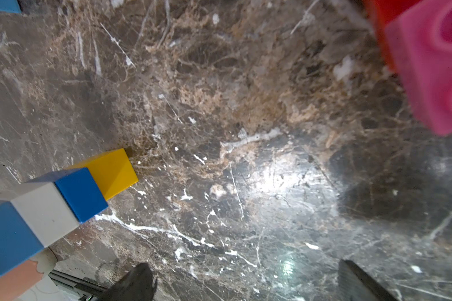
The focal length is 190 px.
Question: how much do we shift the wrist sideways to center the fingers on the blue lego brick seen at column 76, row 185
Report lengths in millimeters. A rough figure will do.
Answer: Left: 115 millimeters

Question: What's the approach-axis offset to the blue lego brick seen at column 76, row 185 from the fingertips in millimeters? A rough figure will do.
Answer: 47 millimeters

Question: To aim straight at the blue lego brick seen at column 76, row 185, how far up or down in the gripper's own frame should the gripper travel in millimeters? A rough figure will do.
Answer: Up: 16 millimeters

